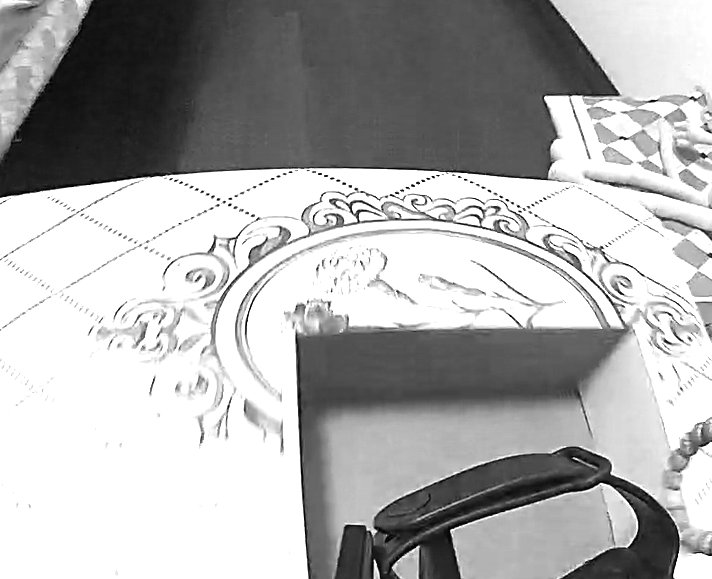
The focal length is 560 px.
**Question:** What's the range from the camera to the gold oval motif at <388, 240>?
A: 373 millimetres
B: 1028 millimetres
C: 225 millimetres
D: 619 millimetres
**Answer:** A

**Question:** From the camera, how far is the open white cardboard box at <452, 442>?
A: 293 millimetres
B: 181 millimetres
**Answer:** A

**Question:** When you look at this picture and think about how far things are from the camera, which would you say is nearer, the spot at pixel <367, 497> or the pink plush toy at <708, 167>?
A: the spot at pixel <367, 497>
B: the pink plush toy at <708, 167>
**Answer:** A

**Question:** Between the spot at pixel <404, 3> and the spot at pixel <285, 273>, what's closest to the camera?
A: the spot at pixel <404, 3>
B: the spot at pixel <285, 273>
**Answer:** B

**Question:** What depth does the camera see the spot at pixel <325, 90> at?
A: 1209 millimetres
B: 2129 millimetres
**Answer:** A

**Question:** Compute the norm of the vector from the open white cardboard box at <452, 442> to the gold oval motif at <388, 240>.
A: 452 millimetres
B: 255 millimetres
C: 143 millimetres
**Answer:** C

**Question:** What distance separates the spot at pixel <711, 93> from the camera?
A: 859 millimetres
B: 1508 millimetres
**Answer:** A

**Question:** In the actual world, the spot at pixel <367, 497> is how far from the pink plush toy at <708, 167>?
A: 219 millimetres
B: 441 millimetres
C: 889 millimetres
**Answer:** C

